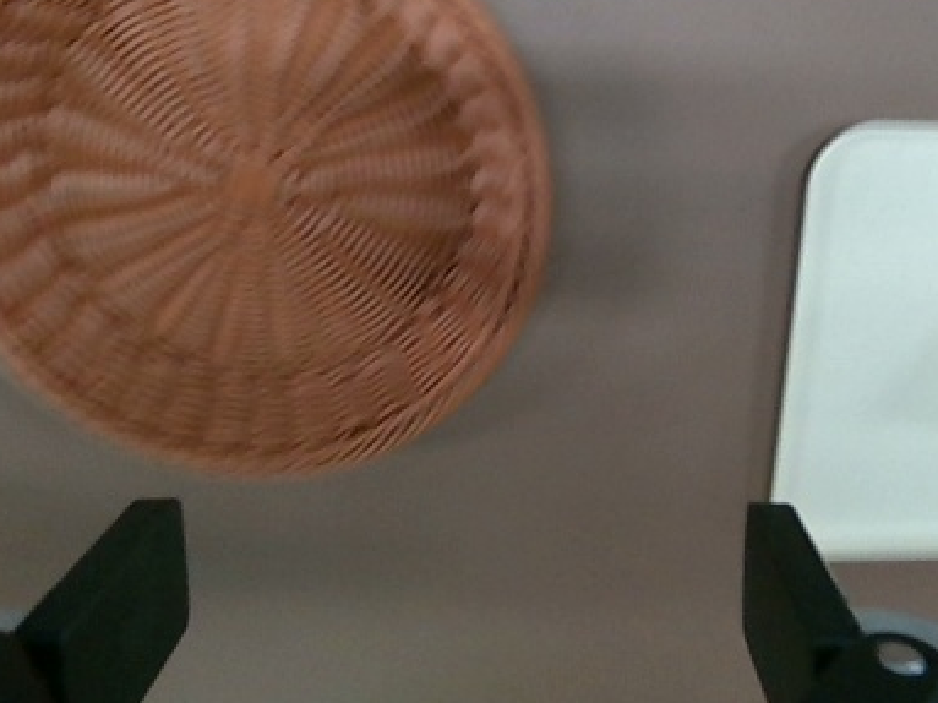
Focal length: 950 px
Side of the tray near (904, 346) with respect to the end effector: left or right?
Answer: Right
How far away along the pointing direction is the tray near (904, 346) from the gripper fingertips, in millimeters?
Answer: 369 millimeters
